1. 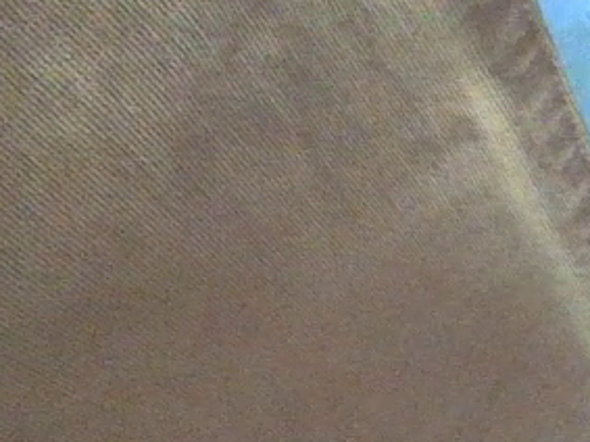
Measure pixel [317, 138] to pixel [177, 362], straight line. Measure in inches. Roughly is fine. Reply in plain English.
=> Close to 2 inches.
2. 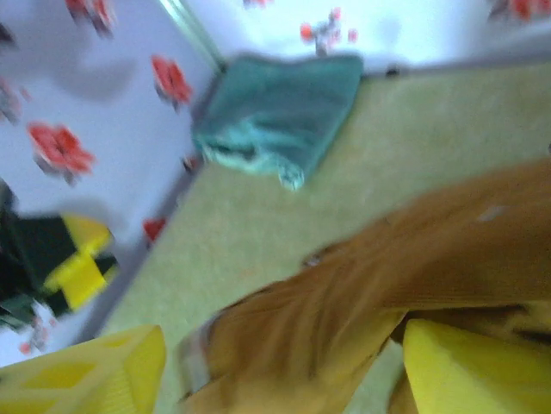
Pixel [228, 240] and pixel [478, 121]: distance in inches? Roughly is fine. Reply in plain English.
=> Around 17 inches, point to point.
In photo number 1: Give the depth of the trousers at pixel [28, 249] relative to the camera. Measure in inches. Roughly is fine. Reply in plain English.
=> That's 5 inches.
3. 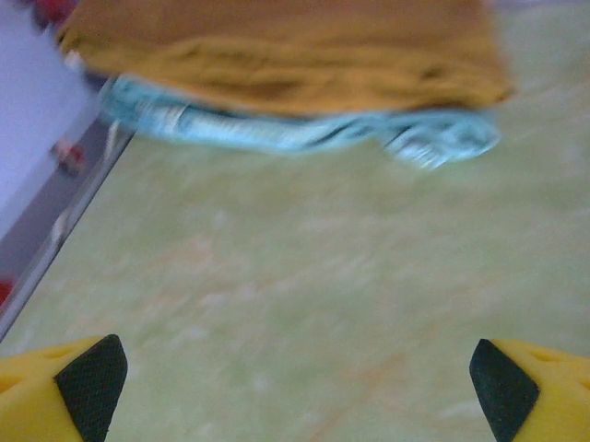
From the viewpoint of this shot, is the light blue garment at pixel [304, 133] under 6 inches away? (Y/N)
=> N
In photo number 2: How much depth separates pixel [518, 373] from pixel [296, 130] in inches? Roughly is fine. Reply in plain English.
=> Around 20 inches, I think.
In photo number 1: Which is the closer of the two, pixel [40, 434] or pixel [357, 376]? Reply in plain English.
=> Going with pixel [40, 434].
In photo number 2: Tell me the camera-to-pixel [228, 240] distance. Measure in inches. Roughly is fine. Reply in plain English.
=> Pixel [228, 240] sits about 23 inches away.
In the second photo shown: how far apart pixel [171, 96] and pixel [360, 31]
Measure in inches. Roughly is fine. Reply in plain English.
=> Around 17 inches.
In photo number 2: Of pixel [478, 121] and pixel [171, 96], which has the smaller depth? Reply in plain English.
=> Pixel [478, 121], by the look of it.
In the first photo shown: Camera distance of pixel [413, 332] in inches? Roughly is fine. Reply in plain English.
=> 8 inches.
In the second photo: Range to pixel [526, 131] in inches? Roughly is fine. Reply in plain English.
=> The depth is 17 inches.
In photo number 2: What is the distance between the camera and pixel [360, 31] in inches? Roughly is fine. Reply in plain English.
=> Depth: 23 inches.
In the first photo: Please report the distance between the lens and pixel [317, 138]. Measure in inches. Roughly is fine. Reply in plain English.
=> About 6 inches.
